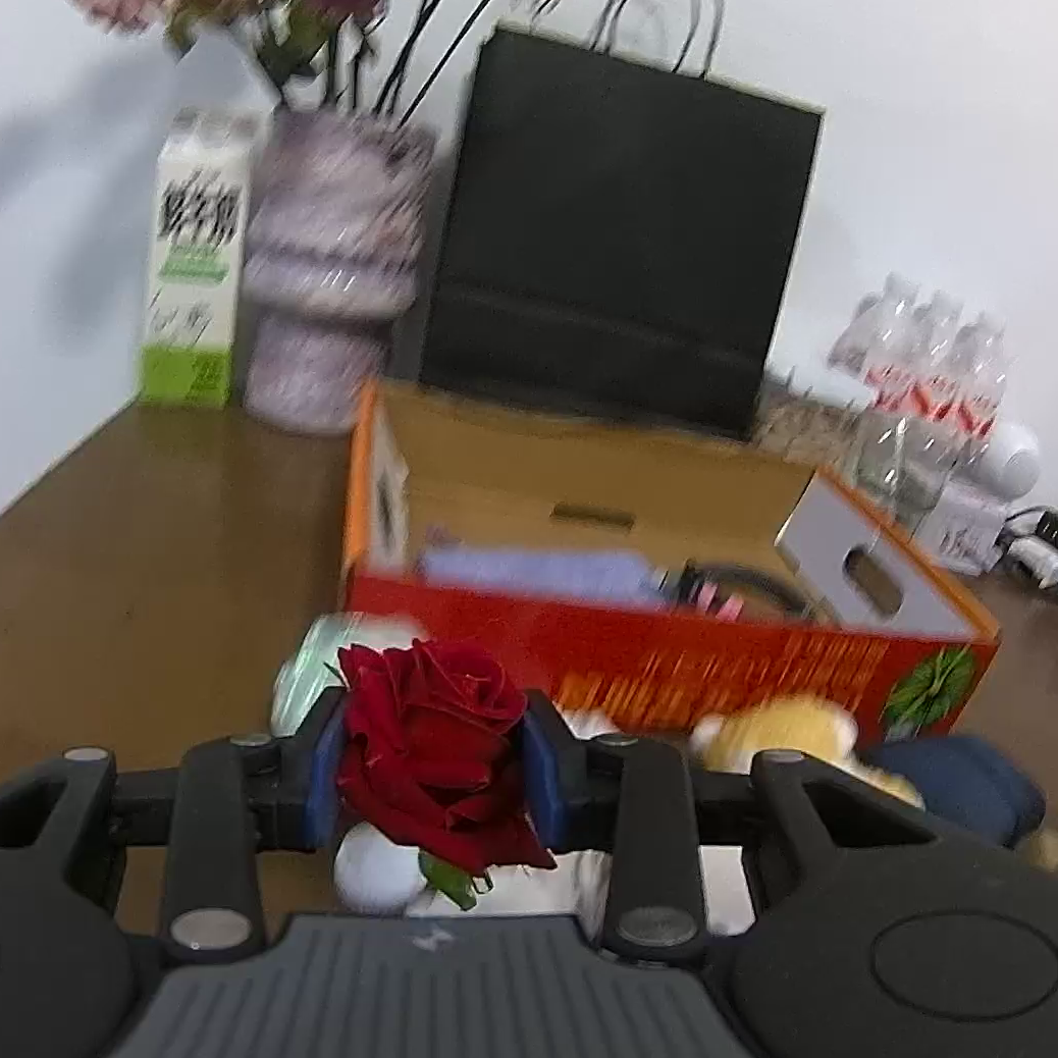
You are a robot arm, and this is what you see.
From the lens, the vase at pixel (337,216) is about 19.7 inches away.
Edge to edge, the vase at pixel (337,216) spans 5.0 inches.
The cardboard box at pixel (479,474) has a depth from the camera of 19.9 inches.
